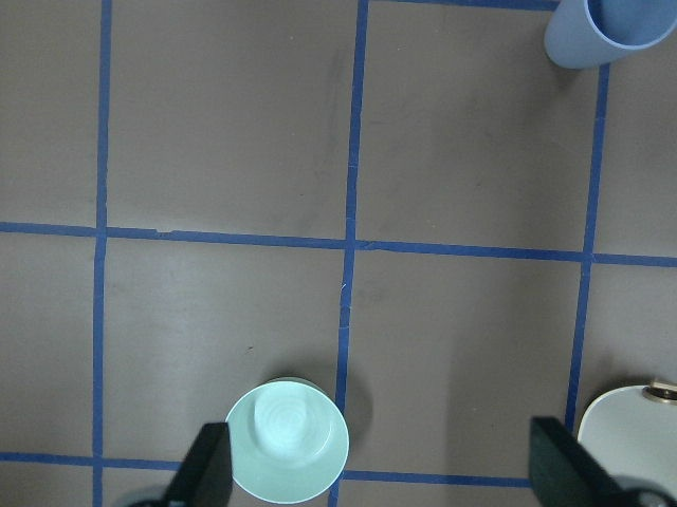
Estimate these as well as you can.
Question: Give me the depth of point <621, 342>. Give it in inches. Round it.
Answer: 20

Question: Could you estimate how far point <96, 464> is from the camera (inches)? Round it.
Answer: 20

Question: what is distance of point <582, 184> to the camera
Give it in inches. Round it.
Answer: 19

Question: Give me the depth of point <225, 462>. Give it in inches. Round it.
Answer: 6

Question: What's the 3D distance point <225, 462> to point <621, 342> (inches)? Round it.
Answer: 19

